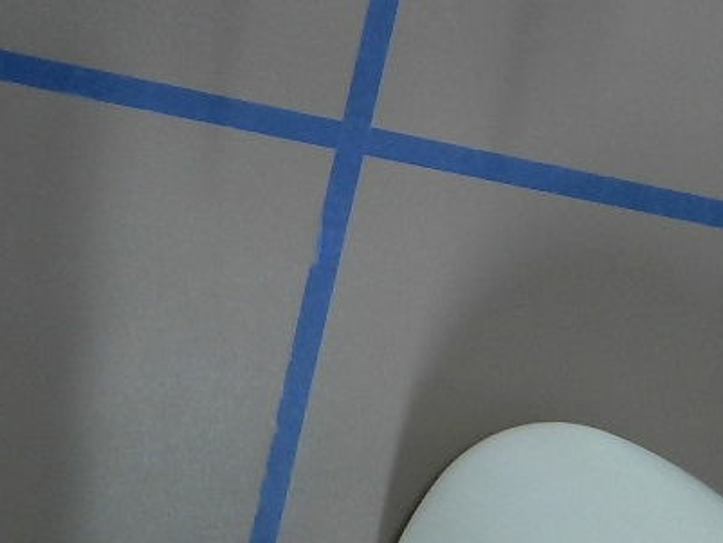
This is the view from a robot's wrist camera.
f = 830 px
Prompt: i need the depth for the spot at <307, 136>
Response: 281 mm

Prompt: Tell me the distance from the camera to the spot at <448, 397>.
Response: 312 mm

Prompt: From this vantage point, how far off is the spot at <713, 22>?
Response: 292 mm

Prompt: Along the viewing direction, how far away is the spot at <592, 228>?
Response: 304 mm

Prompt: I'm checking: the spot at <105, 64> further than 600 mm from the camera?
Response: no

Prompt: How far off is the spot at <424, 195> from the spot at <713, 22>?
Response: 117 mm

